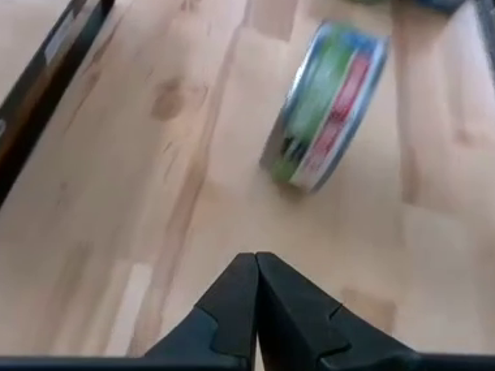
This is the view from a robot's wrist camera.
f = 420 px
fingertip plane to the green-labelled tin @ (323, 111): 4 inches
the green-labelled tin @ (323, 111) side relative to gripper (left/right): right
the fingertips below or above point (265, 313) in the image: above
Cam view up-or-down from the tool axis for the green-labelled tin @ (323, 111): up
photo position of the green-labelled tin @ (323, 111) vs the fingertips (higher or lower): higher
